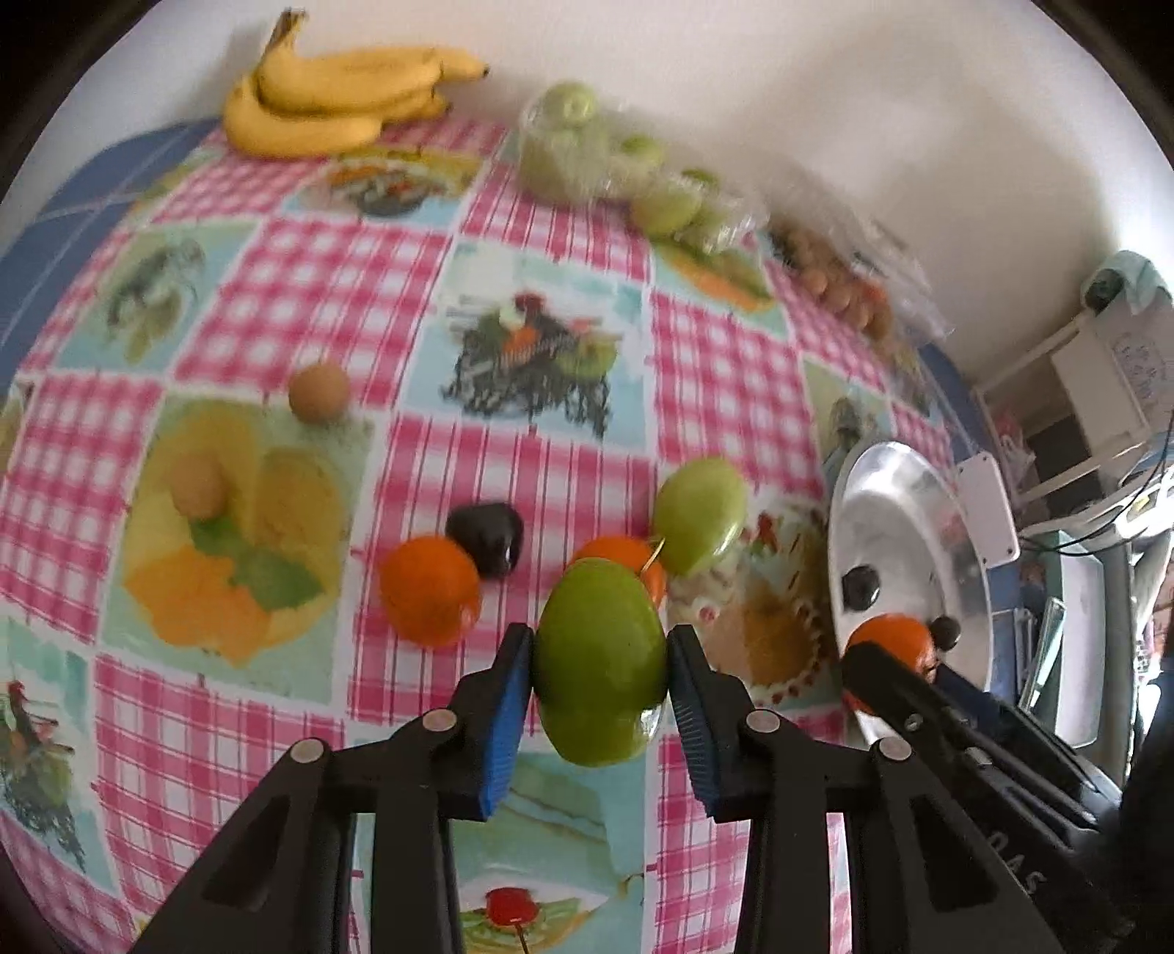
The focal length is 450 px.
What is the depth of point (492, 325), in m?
0.207
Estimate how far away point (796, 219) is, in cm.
36.9
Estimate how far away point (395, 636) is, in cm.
14.8
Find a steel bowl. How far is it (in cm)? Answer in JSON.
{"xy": [899, 521], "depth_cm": 28.3}
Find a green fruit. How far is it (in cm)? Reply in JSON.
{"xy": [601, 657], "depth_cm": 10.5}
